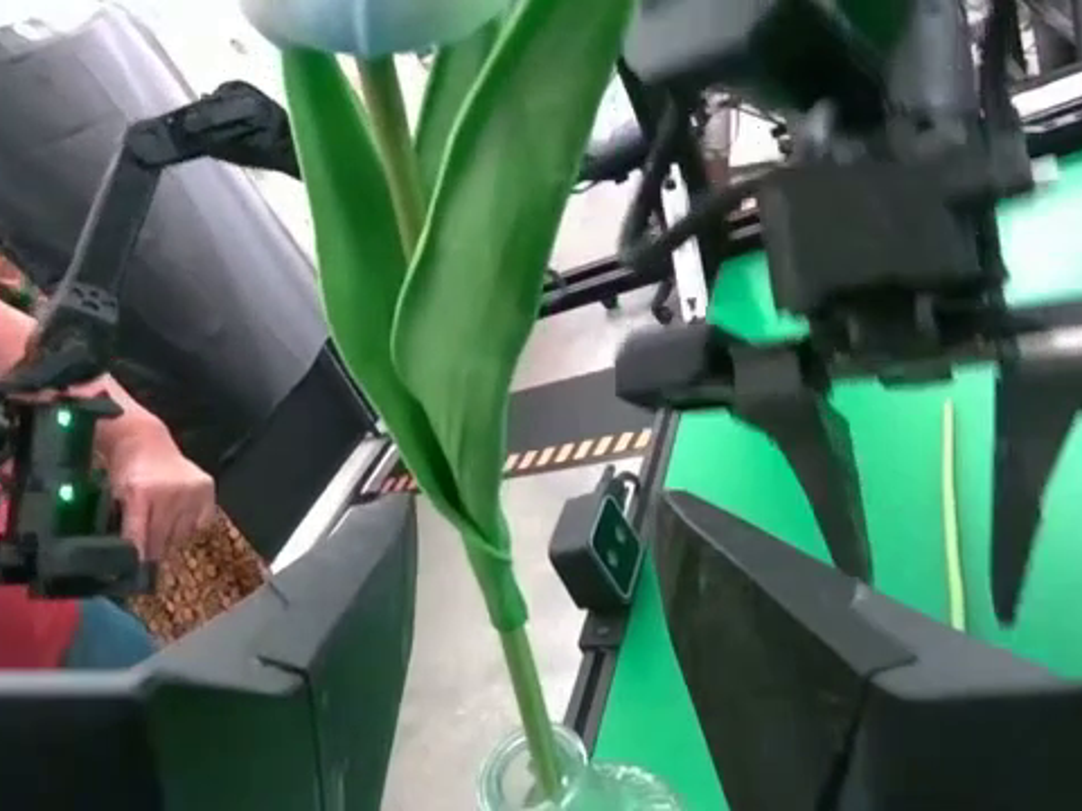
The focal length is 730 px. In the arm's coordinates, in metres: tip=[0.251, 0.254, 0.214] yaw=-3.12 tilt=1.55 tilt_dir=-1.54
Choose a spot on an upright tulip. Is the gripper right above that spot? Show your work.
Upright tulip: at (424, 293)
Going straight down, the gripper lands at: (539, 522)
Offset right in the picture ≈ 0.005 m (measured parallel to the ground, though from here the point appears left of the landing spot)
Offset up in the picture ≈ -0.009 m (measured parallel to the ground, though from here the point appears above the landing spot)
Picture right, in the arm's axes = (cos(yaw), sin(yaw)) = (cos(-3.12), sin(-3.12)) = (-1.000, -0.022)
Picture up, in the arm's axes = (-sin(yaw), cos(yaw)) = (0.022, -1.000)
Move = offset right × picture right + offset up × picture up = 0.005 × (-1.000, -0.022) + (-0.009) × (0.022, -1.000) = (-0.005, 0.009) m
Target = tip + move = (0.251, 0.254) + (-0.005, 0.009) = (0.246, 0.263) m
Distance to move = √((-0.005)² + 0.009²) = 0.010 m
Lined up (within 0.02 m)? 0.010 < 0.02, so yes
